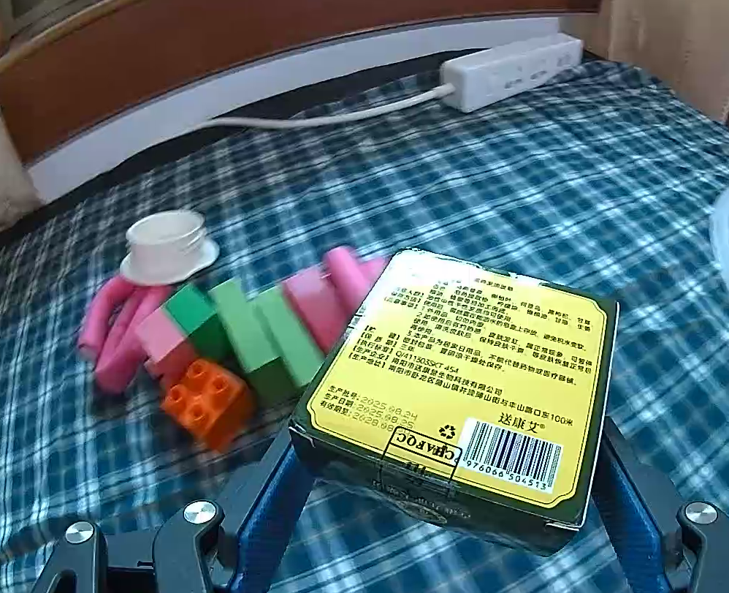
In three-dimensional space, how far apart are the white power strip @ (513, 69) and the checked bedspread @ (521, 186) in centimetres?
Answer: ~16.2 centimeters
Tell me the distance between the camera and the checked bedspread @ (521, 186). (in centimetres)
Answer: 28.5 centimeters.
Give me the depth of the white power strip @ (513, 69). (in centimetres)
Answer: The white power strip @ (513, 69) sits about 36.4 centimeters away.
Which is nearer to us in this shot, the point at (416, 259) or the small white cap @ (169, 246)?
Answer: It's the point at (416, 259).
